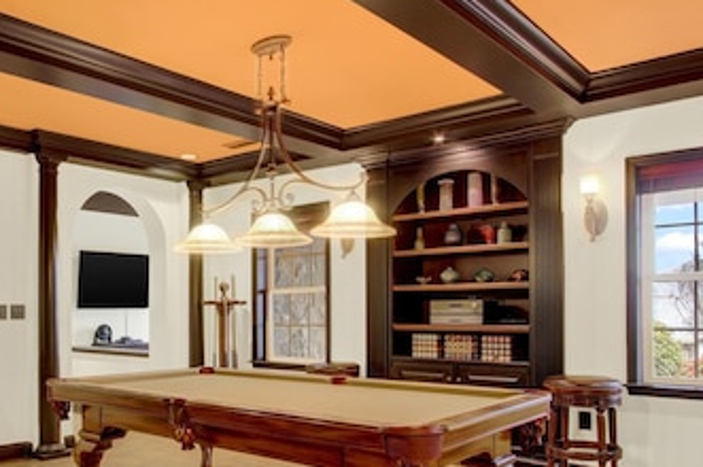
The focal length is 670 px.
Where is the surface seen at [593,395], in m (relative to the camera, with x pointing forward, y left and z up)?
(4.41, -1.51, -1.05)

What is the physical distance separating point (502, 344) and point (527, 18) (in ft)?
8.52

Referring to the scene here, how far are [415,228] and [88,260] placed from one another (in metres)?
4.93

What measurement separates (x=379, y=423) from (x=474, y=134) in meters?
3.35

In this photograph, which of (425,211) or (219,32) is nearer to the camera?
(219,32)

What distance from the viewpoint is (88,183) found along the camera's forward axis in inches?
235

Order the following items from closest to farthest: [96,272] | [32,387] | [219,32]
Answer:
[219,32] → [32,387] → [96,272]

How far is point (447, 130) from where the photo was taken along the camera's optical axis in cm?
538

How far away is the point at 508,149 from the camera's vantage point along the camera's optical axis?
5426mm

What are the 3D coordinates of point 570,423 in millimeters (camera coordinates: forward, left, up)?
(4993, -1557, -1393)

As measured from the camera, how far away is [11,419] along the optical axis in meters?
5.15

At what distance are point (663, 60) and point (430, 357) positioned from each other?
104 inches

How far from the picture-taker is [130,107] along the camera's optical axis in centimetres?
440

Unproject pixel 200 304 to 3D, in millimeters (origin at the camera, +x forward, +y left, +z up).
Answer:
(6853, 1596, -752)

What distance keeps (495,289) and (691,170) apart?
1513 mm

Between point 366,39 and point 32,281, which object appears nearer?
point 366,39

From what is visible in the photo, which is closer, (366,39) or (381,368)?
(366,39)

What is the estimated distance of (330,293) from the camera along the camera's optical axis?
6.26 metres

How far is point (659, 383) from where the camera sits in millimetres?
4829

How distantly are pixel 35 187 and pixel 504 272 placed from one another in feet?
13.0

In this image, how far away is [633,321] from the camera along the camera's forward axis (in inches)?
191

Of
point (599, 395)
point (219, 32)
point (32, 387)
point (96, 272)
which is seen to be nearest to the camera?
point (219, 32)

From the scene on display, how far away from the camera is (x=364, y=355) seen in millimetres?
5936
